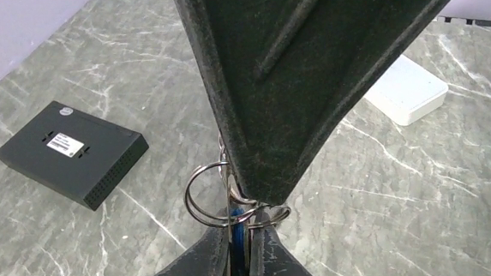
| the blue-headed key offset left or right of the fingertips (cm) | left: 0.1 |
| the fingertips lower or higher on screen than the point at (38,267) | higher |
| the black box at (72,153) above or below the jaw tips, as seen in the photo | above |
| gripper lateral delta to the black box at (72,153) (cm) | left: 21.8 |
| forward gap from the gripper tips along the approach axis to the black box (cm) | 20.7 |
